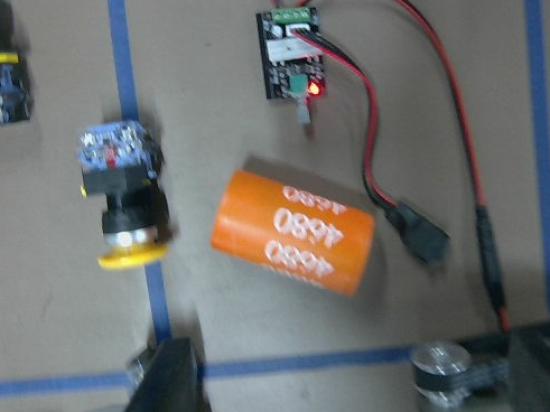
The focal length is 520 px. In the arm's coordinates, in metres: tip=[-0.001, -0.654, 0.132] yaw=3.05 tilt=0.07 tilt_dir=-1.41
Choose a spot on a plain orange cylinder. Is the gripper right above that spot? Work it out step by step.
Plain orange cylinder: pixel (310, 237)
Where the gripper would land: (335, 263)
Error right in the picture ≈ -0.012 m
Error up in the picture ≈ 0.013 m
Picture right, in the arm's axes = (cos(yaw), sin(yaw)) = (cos(3.05), sin(3.05)) = (-0.996, 0.091)
Picture up, in the arm's axes = (-sin(yaw), cos(yaw)) = (-0.091, -0.996)
Move = error right × picture right + error up × picture up = -0.012 × (-0.996, 0.091) + 0.013 × (-0.091, -0.996) = (0.011, -0.014) m
New position = tip + move = (-0.001, -0.654) + (0.011, -0.014) = (0.010, -0.668) m
Length of the move = √(0.011² + (-0.014)²) = 0.018 m
Lined up (within 0.02 m)? 0.018 < 0.02, so yes
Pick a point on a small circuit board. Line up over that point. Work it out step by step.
Small circuit board: pixel (288, 57)
Where the gripper would land: (335, 263)
Error right in the picture ≈ -0.023 m
Error up in the picture ≈ 0.110 m
Picture right, in the arm's axes = (cos(yaw), sin(yaw)) = (cos(3.05), sin(3.05)) = (-0.996, 0.091)
Picture up, in the arm's axes = (-sin(yaw), cos(yaw)) = (-0.091, -0.996)
Move = error right × picture right + error up × picture up = -0.023 × (-0.996, 0.091) + 0.110 × (-0.091, -0.996) = (0.013, -0.112) m
New position = tip + move = (-0.001, -0.654) + (0.013, -0.112) = (0.012, -0.766) m
Length of the move = √(0.013² + (-0.112)²) = 0.113 m
Lined up before moving (within 0.02 m)? 0.113 ≥ 0.02, so no
